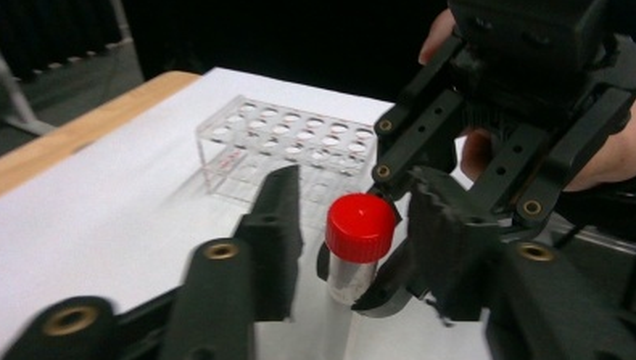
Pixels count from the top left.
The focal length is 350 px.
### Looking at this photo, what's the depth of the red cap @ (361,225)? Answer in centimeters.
10.4 centimeters from the camera.

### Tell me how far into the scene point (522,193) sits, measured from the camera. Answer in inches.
The camera is 4.8 inches from point (522,193).

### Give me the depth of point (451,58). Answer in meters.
It's about 0.157 meters away.

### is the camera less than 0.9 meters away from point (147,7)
nope

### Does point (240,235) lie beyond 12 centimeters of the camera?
nope

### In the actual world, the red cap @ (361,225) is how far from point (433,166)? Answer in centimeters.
roughly 7.6 centimeters

